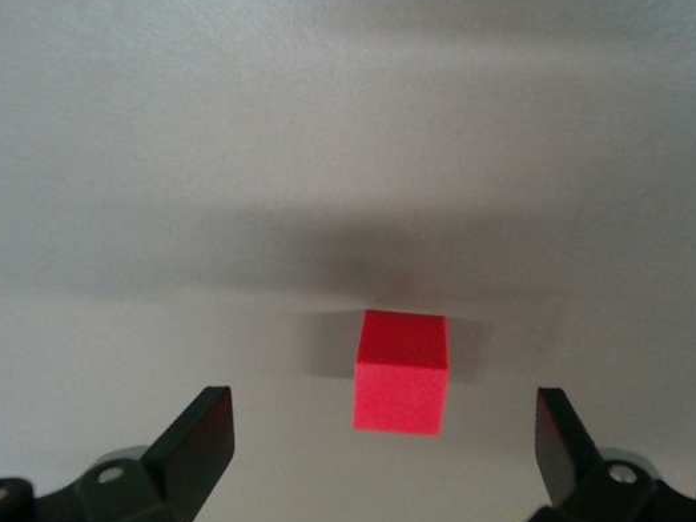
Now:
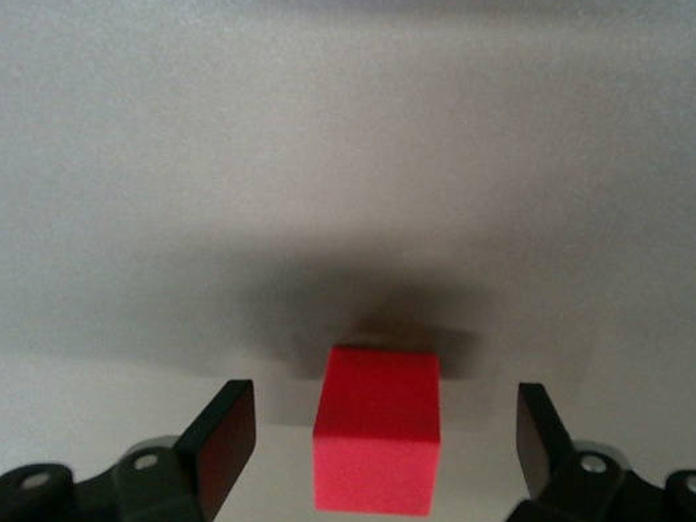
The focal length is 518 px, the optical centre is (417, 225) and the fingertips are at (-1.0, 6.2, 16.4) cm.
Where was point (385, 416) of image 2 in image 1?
[405, 352]
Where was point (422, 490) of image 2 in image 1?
[434, 411]
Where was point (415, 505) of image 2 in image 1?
[428, 425]
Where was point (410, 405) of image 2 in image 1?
[423, 346]
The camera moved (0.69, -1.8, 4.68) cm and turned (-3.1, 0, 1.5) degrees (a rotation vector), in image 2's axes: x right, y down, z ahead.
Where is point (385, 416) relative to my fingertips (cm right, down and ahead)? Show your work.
Match in image 1: (405, 352)
Lens distortion: small
Corrected for the turn = (405, 352) rotated by (3.1, 0, -1.5) degrees = (408, 323)
Parallax in y = 323 - 416 = -93 px
Pixels from centre = 323 - 225 = 98 px
Depth = (focal length · move down - pixels from centre · move ahead) / parallax = (518 · (-1.8) - 98 · 4.68) / (-93) = (-932.4 - 458.64) / (-93) = -1391.04 / (-93) = 15.0 cm
Right of the camera = (x - centre x) · depth / focal length = (385 - 417) · 15.0 / 518 = -0.9 cm
Down from the camera = (y - centre y) · depth / focal length = (416 - 225) · 15.0 / 518 = 5.5 cm
From the fingertips = (right, down, depth) - fingertips = (-0.9, 5.5, 15.0) - (-1.0, 6.2, 16.4) = (0.1, -0.7, -1.4) cm
Would the fingertips close on that exact spot? yes
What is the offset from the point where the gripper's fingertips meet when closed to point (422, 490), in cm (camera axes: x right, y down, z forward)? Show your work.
Match in image 1: (434, 411)
Lens distortion: small
Corrected for the turn = (434, 411) rotated by (3.1, 0, -1.5) degrees = (438, 379)
Parallax in y = 379 - 490 = -111 px
Pixels from centre = 379 - 225 = 154 px
Depth = (focal length · move down - pixels from centre · move ahead) / parallax = (518 · (-1.8) - 154 · 4.68) / (-111) = (-932.4 - 720.72) / (-111) = -1653.12 / (-111) = 14.9 cm
Right of the camera = (x - centre x) · depth / focal length = (422 - 417) · 14.9 / 518 = 0.1 cm
Down from the camera = (y - centre y) · depth / focal length = (490 - 225) · 14.9 / 518 = 7.6 cm
From the fingertips = (right, down, depth) - fingertips = (0.1, 7.6, 14.9) - (-1.0, 6.2, 16.4) = (1.1, 1.4, -1.5) cm
Would the fingertips close on that exact spot? maybe
